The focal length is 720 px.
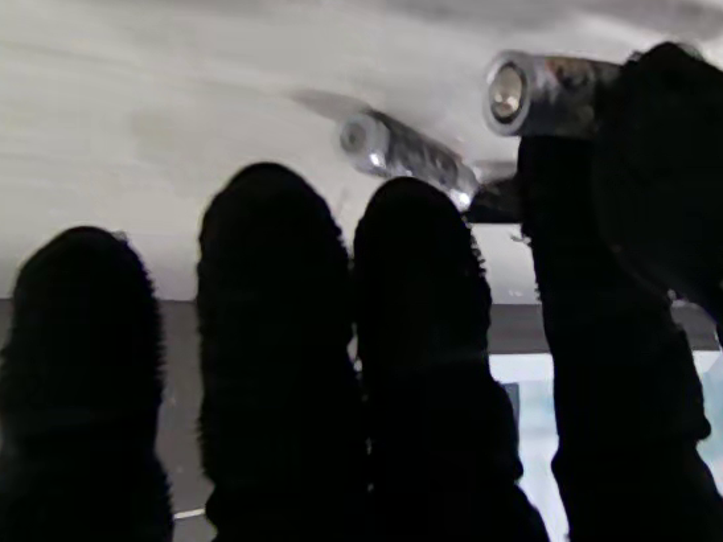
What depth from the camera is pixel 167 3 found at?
3.67 inches

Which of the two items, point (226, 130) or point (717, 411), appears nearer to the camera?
point (226, 130)

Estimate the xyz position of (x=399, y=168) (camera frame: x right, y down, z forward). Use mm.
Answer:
(8, -19, 137)

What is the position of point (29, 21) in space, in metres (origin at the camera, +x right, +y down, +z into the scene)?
(-0.042, -0.032, 0.100)

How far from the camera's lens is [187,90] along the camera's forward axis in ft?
0.406

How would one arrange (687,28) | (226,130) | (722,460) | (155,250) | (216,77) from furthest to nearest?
1. (722,460)
2. (155,250)
3. (226,130)
4. (216,77)
5. (687,28)

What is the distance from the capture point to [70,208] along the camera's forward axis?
215 mm

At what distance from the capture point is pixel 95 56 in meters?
0.110

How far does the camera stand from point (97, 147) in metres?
0.156

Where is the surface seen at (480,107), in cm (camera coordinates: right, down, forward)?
(2.2, -3.0, 12.9)

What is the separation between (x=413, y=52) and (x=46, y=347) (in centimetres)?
6.2

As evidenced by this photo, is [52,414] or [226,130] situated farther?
[226,130]

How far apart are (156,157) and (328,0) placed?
8.5 cm

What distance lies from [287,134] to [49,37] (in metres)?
0.050

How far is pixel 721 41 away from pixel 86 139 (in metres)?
0.118

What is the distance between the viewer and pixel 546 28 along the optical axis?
97mm

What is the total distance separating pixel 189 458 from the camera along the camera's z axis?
541 millimetres

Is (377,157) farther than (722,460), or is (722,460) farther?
(722,460)

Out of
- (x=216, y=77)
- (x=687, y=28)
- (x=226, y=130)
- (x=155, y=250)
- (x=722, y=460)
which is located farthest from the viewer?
(x=722, y=460)

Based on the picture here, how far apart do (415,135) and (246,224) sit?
2.23 inches

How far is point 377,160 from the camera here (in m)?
0.131

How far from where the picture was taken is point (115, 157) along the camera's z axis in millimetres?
165

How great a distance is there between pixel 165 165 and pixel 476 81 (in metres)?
0.082
